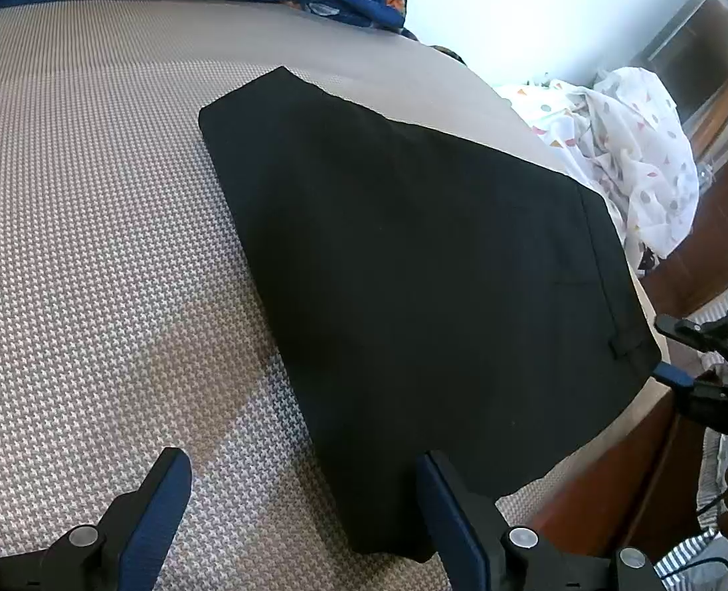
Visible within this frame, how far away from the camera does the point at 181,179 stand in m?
0.172

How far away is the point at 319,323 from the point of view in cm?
14.1

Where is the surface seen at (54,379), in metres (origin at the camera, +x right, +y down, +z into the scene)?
(-0.096, 0.024, 0.099)

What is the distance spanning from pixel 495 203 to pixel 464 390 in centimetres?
13.0

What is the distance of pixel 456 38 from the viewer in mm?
722

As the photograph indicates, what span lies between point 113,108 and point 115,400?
167 millimetres

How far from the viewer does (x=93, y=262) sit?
0.127 m

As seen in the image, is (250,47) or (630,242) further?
(630,242)

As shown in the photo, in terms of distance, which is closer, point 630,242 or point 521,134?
point 521,134

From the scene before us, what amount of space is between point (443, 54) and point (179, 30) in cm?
50.4

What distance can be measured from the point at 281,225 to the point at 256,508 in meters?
0.105

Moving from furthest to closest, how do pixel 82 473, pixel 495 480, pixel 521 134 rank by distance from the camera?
pixel 521 134 > pixel 495 480 > pixel 82 473

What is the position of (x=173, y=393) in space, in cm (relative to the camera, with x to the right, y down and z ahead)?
(-6.1, 3.1, 11.8)

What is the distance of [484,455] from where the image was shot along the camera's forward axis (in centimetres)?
14.3

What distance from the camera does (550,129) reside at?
83.9 cm

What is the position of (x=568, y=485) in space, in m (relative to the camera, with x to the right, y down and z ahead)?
(0.125, 0.105, 0.200)

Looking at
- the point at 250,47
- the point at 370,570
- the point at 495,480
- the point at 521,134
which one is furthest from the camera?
the point at 521,134

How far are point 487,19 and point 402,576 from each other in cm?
94.4

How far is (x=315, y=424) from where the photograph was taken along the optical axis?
13.2 cm

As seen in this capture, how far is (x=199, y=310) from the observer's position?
14.0 cm

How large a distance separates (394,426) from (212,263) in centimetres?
9.3

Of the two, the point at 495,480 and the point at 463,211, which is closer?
the point at 495,480

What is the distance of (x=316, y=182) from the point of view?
0.170 metres
